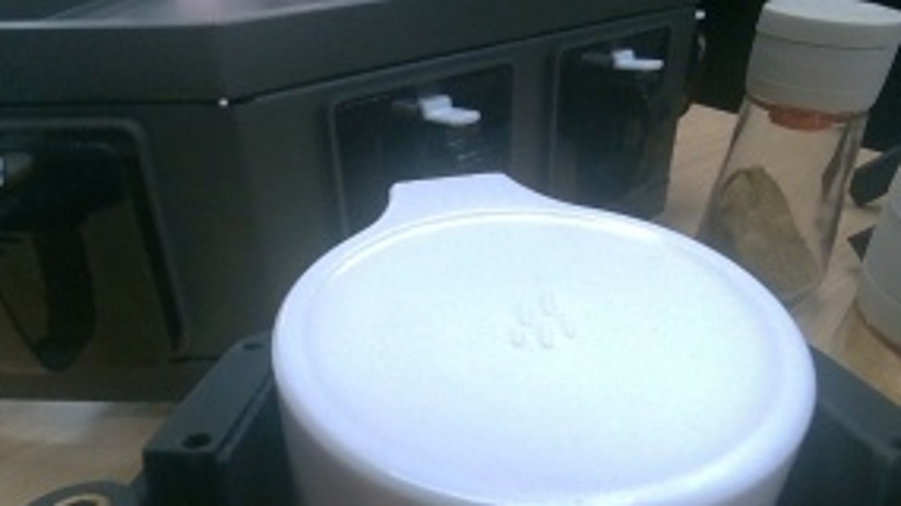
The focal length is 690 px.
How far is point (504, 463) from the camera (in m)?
0.06
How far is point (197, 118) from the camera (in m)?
0.20
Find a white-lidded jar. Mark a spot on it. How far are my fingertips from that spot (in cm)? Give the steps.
Where the fingertips would meet: at (516, 375), depth: about 11.4 cm
White-lidded jar: at (545, 368), depth: about 7.2 cm
Ahead = object depth - fingertip depth = 7.2 - 11.4 = -4.2 cm
Right of the fingertips: about 0.0 cm
Down from the fingertips: about -0.3 cm
Total distance = sqrt(ahead^2 + right^2 + down^2) = sqrt((-4.2)^2 + 0.0^2 + (-0.3)^2) = 4.2 cm
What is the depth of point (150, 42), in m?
0.19
